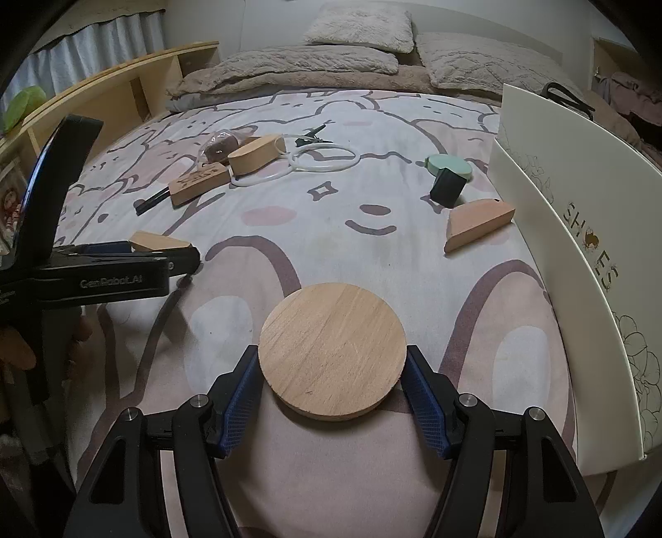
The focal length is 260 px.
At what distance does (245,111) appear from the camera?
0.522 metres

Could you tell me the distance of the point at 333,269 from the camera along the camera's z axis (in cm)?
15.6

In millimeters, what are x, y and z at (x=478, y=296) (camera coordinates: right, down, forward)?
(85, 7, 133)

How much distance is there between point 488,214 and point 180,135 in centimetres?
66.4

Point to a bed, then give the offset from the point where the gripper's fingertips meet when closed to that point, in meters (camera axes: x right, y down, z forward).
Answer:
(372,265), offset (0.023, -0.049, 0.026)

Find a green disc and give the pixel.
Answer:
(449, 166)

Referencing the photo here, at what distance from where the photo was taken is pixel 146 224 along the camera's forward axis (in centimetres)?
22.5

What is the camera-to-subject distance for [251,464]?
8.6 centimetres

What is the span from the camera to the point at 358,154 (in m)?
0.264

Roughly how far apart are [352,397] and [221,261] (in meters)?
0.131

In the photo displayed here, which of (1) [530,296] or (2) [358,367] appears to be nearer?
(2) [358,367]

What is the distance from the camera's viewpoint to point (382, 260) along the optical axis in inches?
6.22

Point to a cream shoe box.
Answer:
(579,265)

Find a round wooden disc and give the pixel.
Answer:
(332, 350)

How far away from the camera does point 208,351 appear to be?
0.123 meters

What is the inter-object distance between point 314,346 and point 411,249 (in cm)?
9.4

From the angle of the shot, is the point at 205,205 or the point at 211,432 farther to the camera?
the point at 205,205

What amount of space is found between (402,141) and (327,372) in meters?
0.309

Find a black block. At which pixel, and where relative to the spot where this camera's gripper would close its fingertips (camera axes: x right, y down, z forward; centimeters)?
(447,188), offset (9.4, -11.7, 6.0)

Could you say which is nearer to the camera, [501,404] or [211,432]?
[211,432]

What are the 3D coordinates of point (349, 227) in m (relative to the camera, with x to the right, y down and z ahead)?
(0.012, -0.041, 0.180)

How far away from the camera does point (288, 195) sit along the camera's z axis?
21.7 centimetres
